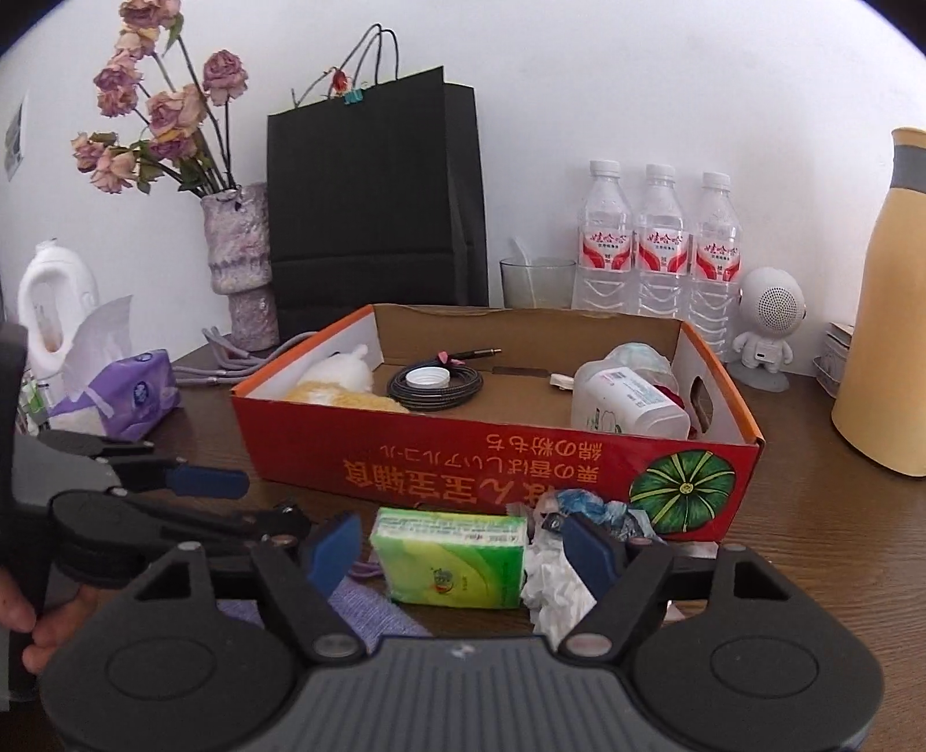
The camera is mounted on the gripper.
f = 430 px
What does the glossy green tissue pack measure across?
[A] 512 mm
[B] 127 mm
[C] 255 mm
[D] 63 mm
D
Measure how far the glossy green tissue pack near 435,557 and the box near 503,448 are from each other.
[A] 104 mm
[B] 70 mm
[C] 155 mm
B
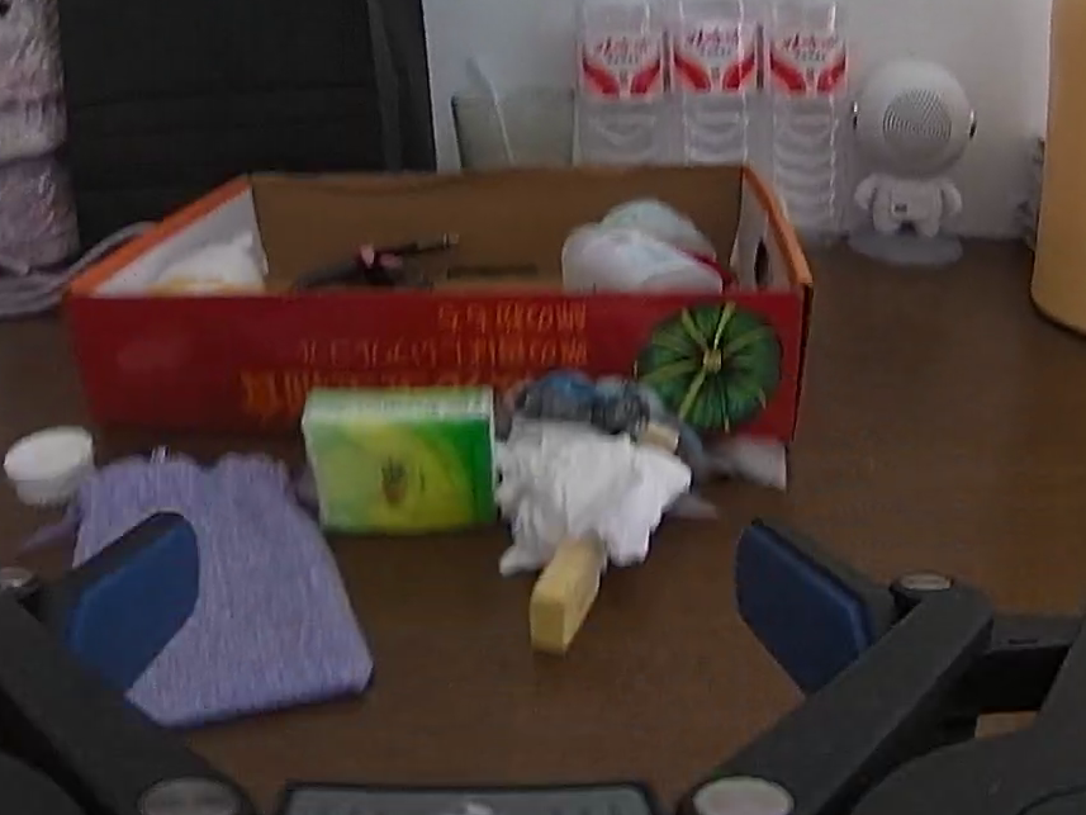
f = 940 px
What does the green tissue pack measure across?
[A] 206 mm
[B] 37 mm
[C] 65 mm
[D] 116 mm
C
